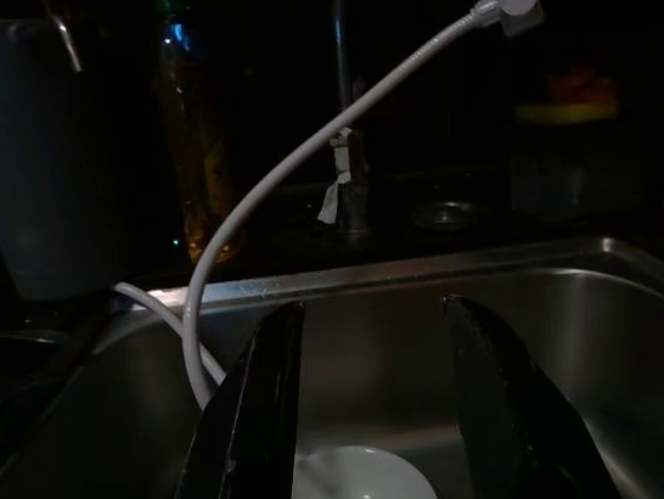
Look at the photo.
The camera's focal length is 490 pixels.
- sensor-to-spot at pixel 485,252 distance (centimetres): 48.2
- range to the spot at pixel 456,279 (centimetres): 46.4
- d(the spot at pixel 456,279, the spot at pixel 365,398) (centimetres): 15.1
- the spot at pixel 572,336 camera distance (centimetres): 46.8
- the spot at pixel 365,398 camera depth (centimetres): 49.3
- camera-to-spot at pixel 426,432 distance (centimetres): 49.7
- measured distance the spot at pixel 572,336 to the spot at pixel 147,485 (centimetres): 41.9
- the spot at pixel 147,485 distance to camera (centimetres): 44.5
